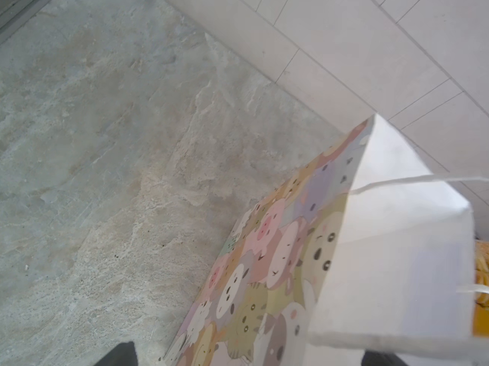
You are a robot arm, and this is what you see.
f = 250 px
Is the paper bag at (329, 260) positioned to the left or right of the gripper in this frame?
Right

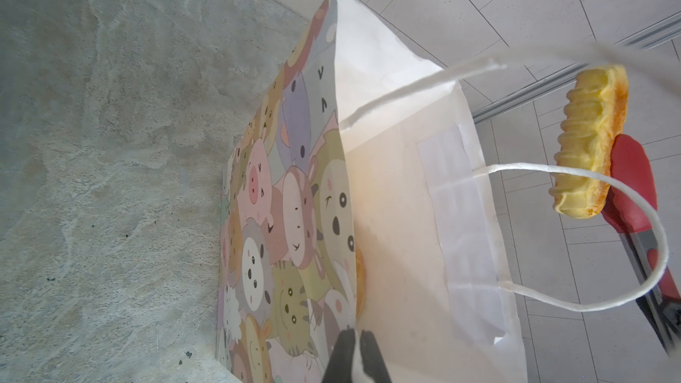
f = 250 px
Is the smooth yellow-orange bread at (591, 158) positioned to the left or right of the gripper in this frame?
Right

